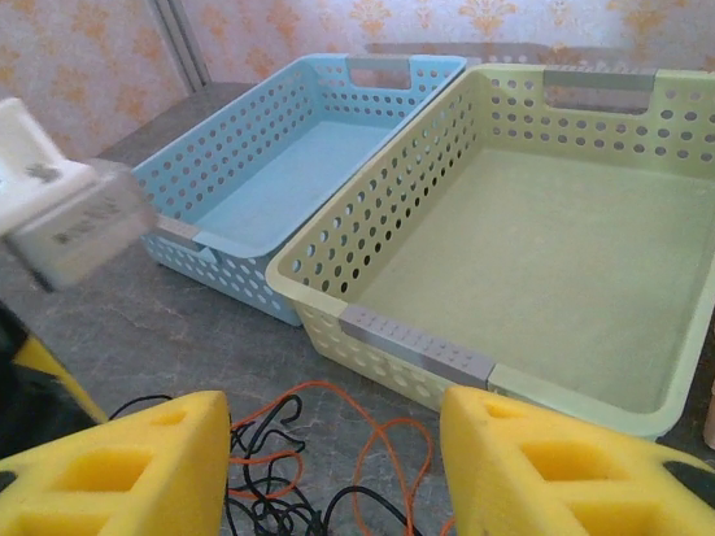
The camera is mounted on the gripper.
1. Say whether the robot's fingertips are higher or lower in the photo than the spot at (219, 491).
Higher
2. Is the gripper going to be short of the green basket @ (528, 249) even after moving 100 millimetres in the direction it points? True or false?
True
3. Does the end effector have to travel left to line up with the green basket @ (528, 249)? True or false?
False
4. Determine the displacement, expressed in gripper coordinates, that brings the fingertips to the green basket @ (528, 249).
144 millimetres to the right, 108 millimetres down, 253 millimetres forward
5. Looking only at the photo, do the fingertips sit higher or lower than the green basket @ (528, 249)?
Lower
